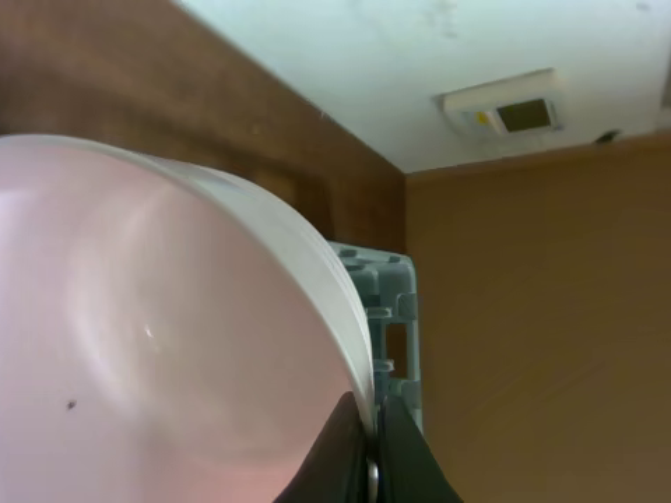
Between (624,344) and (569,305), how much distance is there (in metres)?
0.080

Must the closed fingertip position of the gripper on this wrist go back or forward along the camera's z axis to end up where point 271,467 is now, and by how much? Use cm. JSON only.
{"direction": "forward", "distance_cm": 4.9}

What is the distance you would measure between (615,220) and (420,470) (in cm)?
64.9

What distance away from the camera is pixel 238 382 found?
0.145 m

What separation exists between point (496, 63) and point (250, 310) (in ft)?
1.370

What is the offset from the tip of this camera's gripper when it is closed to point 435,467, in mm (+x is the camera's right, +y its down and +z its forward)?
(8, -4, -32)

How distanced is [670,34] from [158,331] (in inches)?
19.31

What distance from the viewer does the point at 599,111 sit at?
534 millimetres

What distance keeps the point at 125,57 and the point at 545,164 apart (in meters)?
0.565

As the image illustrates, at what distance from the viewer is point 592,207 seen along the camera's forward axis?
1.997ft

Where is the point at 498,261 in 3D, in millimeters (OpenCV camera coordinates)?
(243, 16, 661)

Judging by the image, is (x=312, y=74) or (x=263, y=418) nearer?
(x=263, y=418)

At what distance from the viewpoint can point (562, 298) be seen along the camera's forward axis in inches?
23.74

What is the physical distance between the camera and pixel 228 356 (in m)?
0.144

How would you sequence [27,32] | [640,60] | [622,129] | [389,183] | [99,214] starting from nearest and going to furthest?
[99,214] < [27,32] < [640,60] < [622,129] < [389,183]

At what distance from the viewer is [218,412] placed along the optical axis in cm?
14.9

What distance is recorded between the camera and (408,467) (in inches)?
2.46

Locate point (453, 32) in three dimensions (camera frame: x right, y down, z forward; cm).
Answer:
(10.7, -19.7, 40.2)

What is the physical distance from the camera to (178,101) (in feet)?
1.206

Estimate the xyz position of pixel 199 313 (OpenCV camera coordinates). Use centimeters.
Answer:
(-4.2, 1.9, 14.2)

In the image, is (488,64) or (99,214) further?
(488,64)

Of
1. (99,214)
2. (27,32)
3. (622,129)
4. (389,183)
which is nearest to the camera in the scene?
(99,214)

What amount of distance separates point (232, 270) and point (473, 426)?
593 millimetres

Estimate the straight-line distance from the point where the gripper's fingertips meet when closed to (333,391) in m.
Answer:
0.034

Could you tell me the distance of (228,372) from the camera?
0.145 metres

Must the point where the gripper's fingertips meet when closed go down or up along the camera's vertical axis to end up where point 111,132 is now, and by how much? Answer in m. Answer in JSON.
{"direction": "up", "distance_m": 0.116}

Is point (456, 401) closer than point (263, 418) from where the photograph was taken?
No
